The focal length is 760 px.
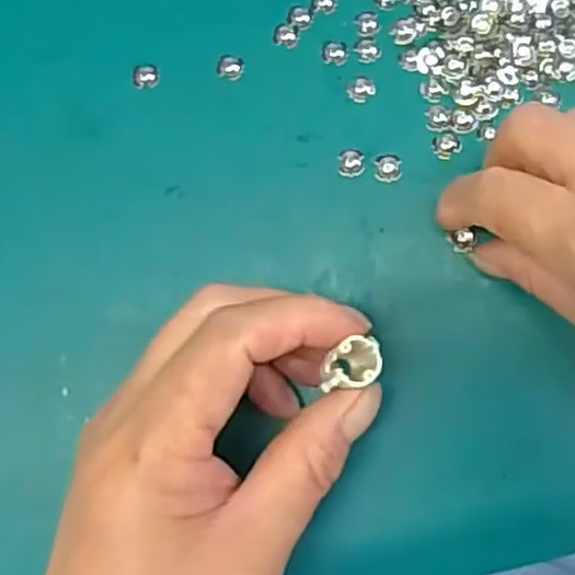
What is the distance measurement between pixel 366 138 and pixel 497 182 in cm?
7.2

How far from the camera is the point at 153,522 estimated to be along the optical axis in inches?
8.02

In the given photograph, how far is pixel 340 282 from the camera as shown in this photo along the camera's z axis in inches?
10.83

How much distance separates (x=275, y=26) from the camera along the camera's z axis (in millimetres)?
287

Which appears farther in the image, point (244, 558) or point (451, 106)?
point (451, 106)

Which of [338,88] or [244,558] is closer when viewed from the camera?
[244,558]

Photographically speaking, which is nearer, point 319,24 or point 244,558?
point 244,558

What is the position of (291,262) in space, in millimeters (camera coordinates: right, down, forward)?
(2, -10, 278)

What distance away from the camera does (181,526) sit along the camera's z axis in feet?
0.679

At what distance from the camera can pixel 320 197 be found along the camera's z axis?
27.7cm

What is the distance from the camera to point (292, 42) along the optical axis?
28.6cm

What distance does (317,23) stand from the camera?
284 millimetres

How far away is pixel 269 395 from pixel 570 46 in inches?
6.56

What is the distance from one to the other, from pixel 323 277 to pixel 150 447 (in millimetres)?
95

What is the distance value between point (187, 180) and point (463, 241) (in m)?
0.104

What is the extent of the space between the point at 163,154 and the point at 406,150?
91 millimetres

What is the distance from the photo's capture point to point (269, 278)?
0.917 feet

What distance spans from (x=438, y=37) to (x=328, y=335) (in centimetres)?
12.8

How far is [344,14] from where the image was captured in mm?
283

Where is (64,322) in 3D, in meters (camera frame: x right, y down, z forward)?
(-0.080, 0.011, 0.297)

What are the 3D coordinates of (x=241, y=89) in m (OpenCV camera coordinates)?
(-0.018, -0.076, 0.287)
